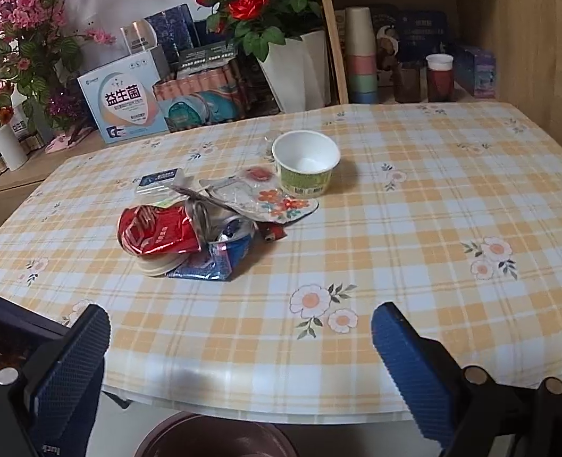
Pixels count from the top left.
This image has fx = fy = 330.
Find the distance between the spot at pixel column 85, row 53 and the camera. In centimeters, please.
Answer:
Maybe 96.0 cm.
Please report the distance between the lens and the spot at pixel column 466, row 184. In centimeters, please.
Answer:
I'd estimate 39.3 cm.
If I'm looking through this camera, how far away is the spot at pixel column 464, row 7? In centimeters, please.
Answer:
65.5 cm or so.
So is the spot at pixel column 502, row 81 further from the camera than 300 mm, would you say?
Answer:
Yes.
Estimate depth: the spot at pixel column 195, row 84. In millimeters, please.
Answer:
674 mm from the camera.
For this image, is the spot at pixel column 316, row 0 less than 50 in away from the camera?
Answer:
Yes.
